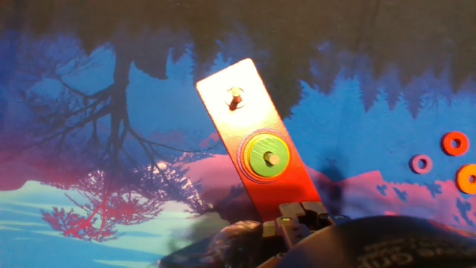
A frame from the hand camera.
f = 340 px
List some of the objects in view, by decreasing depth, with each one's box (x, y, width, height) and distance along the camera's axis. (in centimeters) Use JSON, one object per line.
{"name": "orange ring", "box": [442, 131, 27, 25], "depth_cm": 33.2}
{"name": "purple ring", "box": [410, 154, 23, 20], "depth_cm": 32.8}
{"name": "red wooden peg board", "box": [196, 59, 125, 162], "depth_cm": 32.1}
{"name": "green wooden ring", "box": [248, 134, 41, 43], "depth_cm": 28.3}

